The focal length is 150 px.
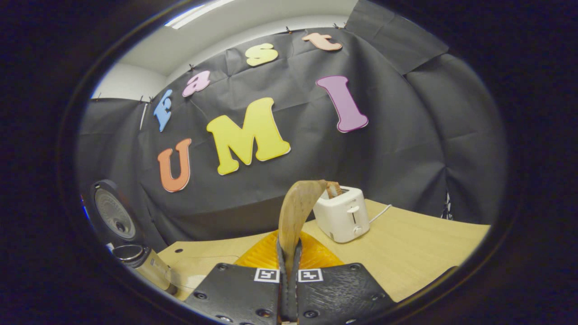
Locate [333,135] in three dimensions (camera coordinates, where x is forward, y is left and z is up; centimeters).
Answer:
(53.8, -18.0, 17.7)

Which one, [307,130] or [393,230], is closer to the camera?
[393,230]

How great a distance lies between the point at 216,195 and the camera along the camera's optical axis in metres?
0.619

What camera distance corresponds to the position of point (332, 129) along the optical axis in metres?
0.534

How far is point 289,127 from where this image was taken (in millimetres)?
564

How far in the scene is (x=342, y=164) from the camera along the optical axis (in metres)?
0.562

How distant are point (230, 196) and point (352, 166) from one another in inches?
21.02

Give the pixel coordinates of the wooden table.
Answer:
(415, 257)

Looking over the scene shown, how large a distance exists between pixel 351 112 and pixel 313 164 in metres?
0.292

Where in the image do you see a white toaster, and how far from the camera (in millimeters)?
(342, 214), 360 millimeters

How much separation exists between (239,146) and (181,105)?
0.609 meters

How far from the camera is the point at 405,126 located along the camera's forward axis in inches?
18.82

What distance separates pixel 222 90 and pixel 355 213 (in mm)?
869

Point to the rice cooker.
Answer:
(113,216)

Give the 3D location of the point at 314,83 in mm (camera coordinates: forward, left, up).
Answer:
(529, -121, 459)

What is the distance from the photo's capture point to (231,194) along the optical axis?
610 mm

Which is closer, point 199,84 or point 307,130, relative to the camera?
point 307,130

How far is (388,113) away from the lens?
0.495 meters

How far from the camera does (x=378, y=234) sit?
0.343 metres

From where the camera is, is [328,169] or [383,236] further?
[328,169]
